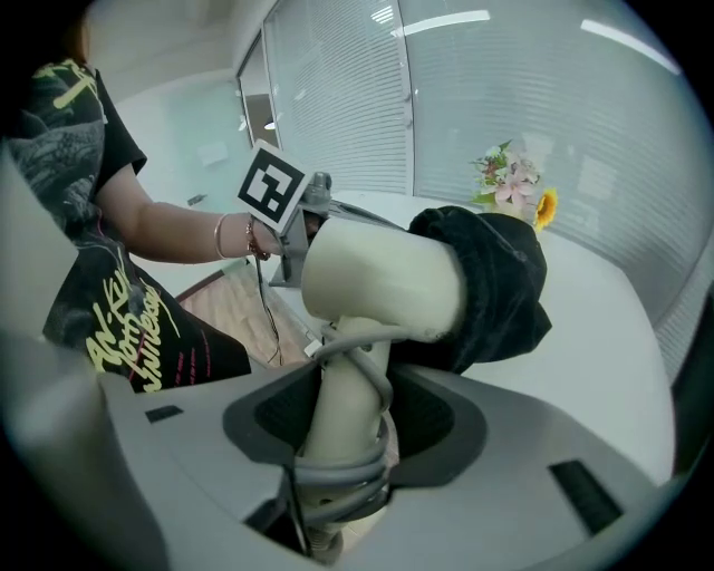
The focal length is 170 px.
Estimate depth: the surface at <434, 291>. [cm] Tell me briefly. From where the picture was taken, the surface at <434, 291> is about 7.8 cm away.
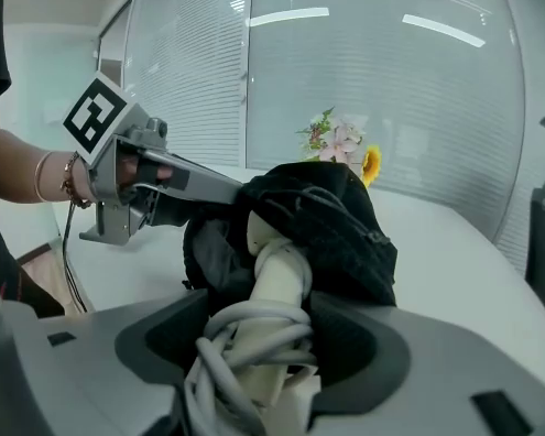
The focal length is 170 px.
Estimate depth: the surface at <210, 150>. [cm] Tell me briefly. From where the picture was taken, the surface at <210, 150> is about 69.3 cm away.
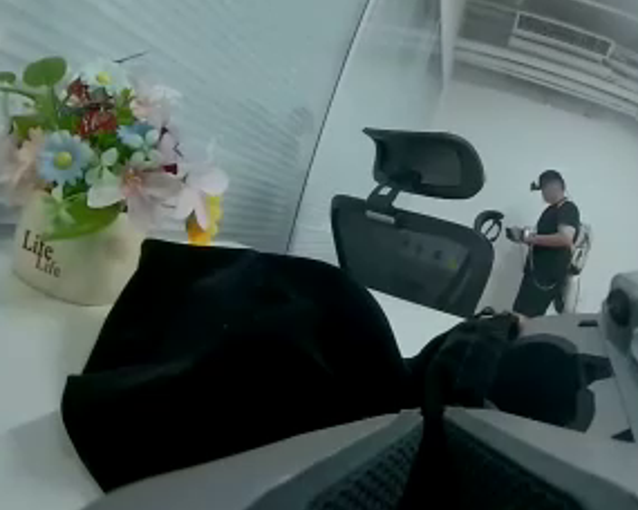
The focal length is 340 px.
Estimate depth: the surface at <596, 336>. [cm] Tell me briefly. From where the picture was taken, the surface at <596, 336> is about 12.5 cm away.
